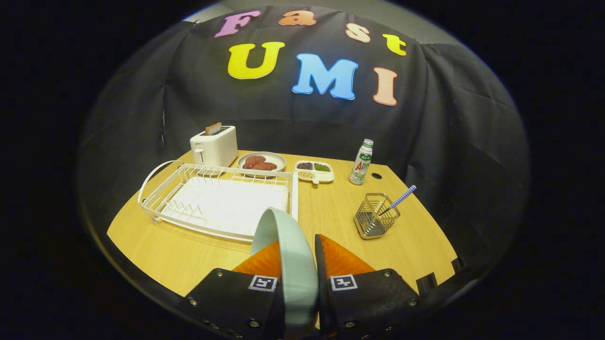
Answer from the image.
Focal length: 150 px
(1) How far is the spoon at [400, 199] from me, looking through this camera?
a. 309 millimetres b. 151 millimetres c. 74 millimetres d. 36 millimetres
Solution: a. 309 millimetres
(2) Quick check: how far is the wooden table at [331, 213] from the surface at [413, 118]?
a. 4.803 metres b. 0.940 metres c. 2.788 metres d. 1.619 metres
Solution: b. 0.940 metres
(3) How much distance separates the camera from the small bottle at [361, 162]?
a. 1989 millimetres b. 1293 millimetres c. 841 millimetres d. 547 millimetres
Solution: d. 547 millimetres
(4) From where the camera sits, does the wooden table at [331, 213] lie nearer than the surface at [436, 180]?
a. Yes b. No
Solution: a. Yes
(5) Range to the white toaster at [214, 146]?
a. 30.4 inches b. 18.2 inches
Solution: b. 18.2 inches
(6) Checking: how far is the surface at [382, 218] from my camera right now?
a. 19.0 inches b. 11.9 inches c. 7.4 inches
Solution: b. 11.9 inches
